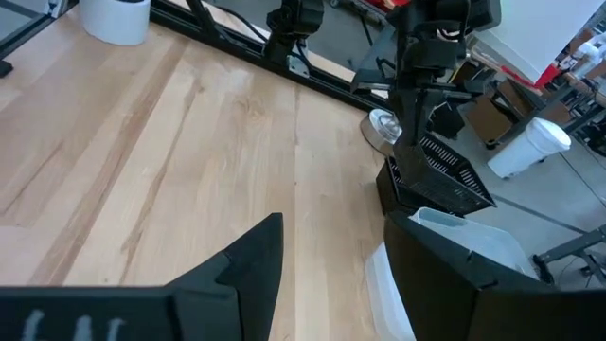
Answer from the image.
1. Lateral shift needed to align the end effector with the black basket at 438,174 (cm)? Tell me briefly.
Roughly 17.2 cm to the right for the black basket at 438,174.
2. Advance the TCP 60 cm along its approach direction: would it remain short of the black basket at 438,174? (yes/no)
no
